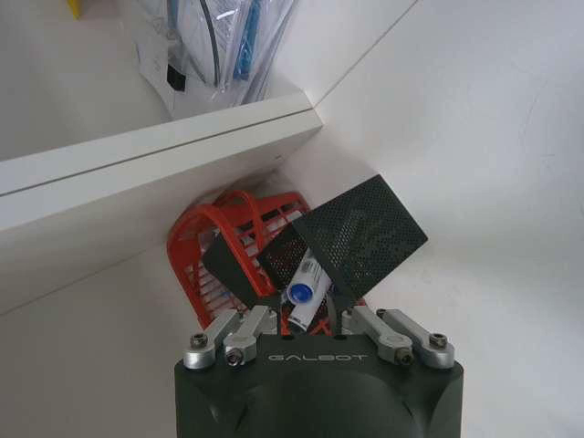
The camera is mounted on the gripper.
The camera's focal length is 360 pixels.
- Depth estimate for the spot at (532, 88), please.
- 8.3 in.
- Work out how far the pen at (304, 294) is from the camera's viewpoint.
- 10.3 in.
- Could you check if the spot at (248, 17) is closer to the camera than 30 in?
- Yes.
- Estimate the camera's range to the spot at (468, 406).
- 13.4 in.
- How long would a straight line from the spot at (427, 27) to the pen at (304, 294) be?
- 8.0 in.
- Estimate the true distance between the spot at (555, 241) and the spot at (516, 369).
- 4.8 in.
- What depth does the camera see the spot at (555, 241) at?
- 9.2 in.
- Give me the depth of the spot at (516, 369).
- 11.4 in.
